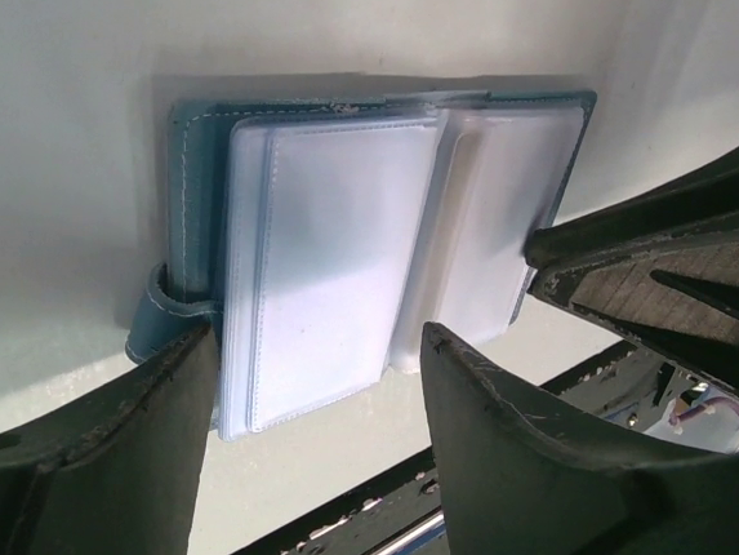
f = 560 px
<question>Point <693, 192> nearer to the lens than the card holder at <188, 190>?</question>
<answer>No</answer>
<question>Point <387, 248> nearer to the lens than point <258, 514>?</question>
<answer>Yes</answer>
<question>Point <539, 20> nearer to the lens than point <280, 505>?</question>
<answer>Yes</answer>
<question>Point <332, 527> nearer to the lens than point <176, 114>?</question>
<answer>No</answer>
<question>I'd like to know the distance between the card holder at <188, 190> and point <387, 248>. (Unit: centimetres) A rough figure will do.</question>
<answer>6 cm</answer>
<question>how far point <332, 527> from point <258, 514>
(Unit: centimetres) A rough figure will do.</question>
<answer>5 cm</answer>
